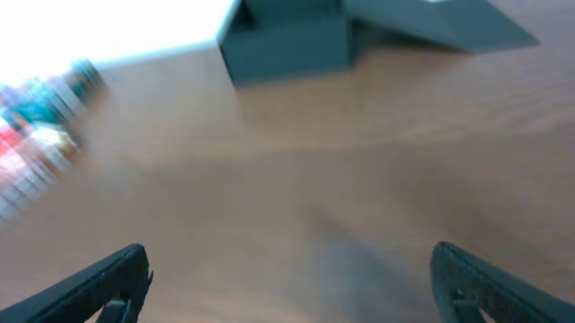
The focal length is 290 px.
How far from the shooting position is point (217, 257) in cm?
25.5

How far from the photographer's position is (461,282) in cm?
7.8

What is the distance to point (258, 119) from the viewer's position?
377mm

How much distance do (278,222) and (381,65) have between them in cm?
27.4

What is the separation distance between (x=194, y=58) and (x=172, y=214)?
35.0 centimetres

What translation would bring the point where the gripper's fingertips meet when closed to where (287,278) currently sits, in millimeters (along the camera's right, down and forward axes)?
(2, 59, 135)

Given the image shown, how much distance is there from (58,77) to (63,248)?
1.176ft

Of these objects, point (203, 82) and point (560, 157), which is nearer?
point (560, 157)

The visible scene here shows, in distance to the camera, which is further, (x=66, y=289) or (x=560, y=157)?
(x=560, y=157)

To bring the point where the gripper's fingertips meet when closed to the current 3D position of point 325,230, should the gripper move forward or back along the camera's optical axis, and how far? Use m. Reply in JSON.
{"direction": "forward", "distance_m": 0.157}

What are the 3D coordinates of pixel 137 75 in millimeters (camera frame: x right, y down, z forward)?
(-276, -158, 542)

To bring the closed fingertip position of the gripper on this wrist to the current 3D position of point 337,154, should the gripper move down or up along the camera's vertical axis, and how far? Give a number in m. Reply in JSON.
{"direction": "up", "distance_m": 0.040}

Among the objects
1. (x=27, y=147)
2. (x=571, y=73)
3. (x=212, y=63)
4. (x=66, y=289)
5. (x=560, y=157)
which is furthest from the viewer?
(x=212, y=63)

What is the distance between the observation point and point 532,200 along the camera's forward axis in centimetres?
23.3

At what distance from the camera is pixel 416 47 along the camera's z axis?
1.383ft

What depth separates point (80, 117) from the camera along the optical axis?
1.554 feet

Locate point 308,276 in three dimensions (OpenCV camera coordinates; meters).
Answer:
(0.019, 0.092, 0.228)

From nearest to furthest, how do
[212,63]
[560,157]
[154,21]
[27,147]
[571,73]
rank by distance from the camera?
[560,157] < [571,73] < [27,147] < [212,63] < [154,21]

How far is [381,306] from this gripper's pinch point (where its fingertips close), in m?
0.145

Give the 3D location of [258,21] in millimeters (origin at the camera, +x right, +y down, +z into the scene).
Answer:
(-50, -264, 552)

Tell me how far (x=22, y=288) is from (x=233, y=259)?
0.207 meters

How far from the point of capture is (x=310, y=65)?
1.372ft

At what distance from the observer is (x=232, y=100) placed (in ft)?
1.380

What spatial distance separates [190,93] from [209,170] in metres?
0.181

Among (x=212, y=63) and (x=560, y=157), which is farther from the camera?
(x=212, y=63)

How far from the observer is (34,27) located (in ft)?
2.188

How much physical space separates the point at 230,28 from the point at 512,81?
37.4cm
